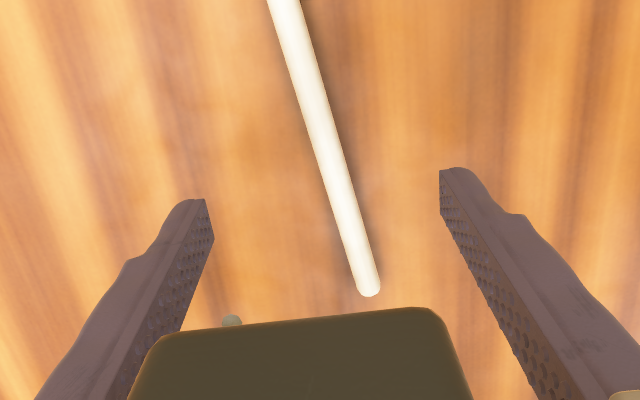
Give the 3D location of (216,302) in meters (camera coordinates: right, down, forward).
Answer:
(-0.050, 0.050, 0.231)

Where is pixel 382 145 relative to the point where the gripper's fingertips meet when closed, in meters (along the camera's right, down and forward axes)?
(0.025, -0.024, 0.029)

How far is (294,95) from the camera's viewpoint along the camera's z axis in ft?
0.62

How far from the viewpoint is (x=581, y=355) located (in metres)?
0.08

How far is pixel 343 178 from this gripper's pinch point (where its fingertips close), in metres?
0.03

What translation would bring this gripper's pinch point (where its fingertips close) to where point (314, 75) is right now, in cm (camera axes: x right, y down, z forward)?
(-0.3, -4.8, 0.7)

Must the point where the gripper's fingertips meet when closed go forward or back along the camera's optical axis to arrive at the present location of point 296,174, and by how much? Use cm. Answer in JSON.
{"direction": "forward", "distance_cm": 3.4}

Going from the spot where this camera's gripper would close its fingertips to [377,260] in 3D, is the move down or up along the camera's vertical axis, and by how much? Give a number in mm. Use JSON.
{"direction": "down", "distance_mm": 26}

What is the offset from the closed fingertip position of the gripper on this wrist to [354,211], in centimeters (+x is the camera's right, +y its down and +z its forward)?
(1.3, 0.3, 3.1)

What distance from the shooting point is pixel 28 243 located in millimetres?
216

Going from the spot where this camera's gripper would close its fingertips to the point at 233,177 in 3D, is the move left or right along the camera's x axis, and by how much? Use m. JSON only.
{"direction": "left", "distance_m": 0.038}

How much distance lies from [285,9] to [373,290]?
0.405 ft

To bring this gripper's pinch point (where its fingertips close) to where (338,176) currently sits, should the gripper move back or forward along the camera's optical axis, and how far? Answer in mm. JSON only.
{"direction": "forward", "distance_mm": 23}

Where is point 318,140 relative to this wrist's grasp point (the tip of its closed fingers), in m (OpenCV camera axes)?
(-0.002, -0.025, 0.017)

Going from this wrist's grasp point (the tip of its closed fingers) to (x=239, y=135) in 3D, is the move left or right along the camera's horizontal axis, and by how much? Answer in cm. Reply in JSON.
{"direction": "left", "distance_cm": 3.4}

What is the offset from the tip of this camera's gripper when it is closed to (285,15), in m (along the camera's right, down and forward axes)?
(-0.013, -0.066, -0.003)

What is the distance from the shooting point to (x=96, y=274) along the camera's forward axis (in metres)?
0.22

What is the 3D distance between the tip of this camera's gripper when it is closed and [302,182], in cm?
3.8
